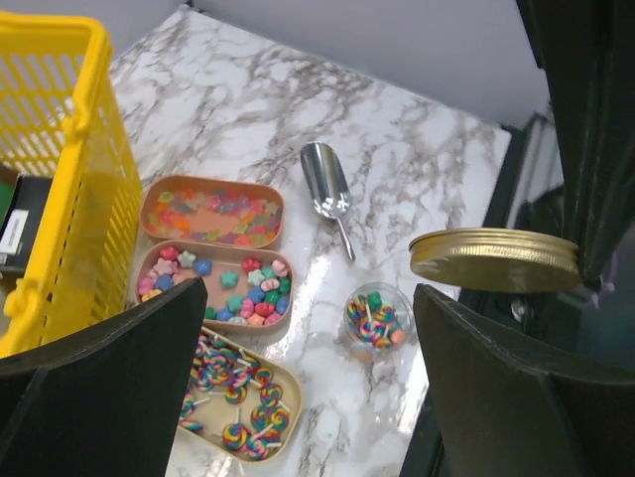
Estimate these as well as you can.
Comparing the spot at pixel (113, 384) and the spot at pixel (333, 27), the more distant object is the spot at pixel (333, 27).
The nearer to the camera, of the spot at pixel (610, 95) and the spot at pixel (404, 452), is the spot at pixel (610, 95).
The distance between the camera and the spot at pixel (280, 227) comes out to 513 mm.
